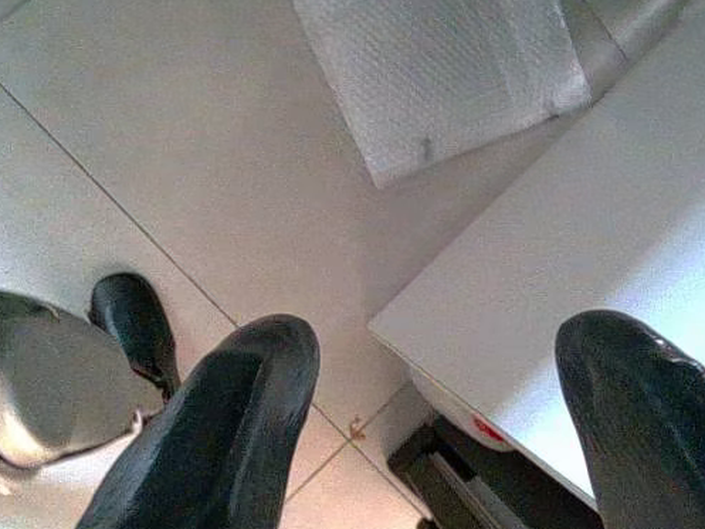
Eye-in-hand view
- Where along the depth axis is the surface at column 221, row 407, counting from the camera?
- 6.8 cm, roughly.
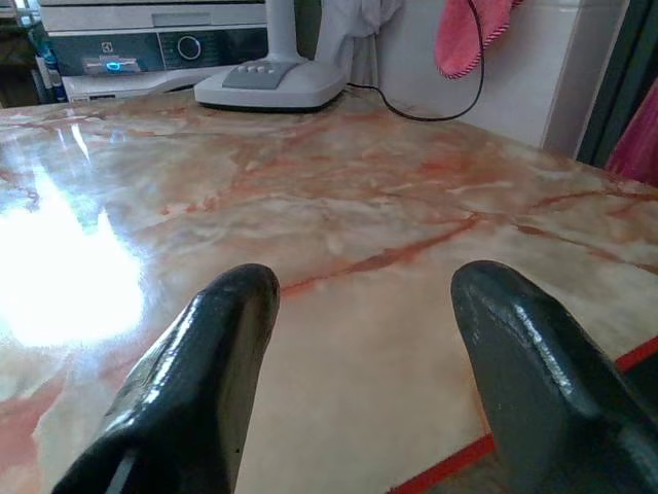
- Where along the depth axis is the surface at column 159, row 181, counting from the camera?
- 41.5 cm, roughly.
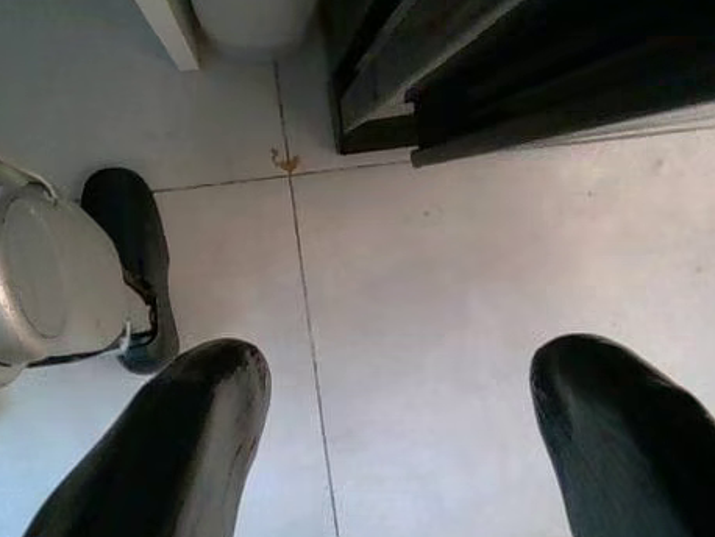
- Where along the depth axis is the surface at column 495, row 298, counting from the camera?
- 68.5 cm, roughly.
